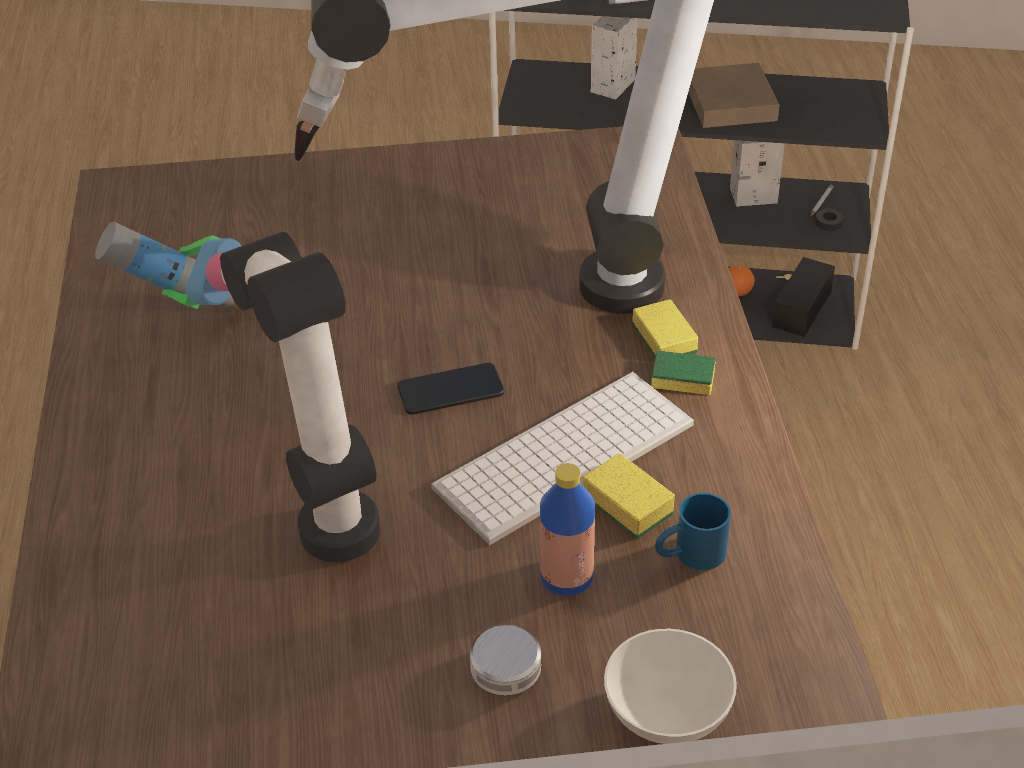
**Question:** What's the depth of the sponge at x=683, y=372 in this frame? Answer in a sentence.
**Answer:** In camera coordinates, the sponge at x=683, y=372 has a depth of 2.21 m.

**Question:** What's the z-distance of pixel x=849, y=589 from the camera? Answer in a sentence.
**Answer:** Pixel x=849, y=589 appears at a camera distance of 3.10 m.

**Question:** Tell me the distance from the camera to the bottle at x=147, y=259. Answer in a sentence.
**Answer:** The camera depth at the bottle at x=147, y=259 is 2.25 m.

**Question:** How much distance separates the camera from pixel x=622, y=98? Answer in a sentence.
**Answer:** Pixel x=622, y=98 has a depth from the camera of 3.42 m.

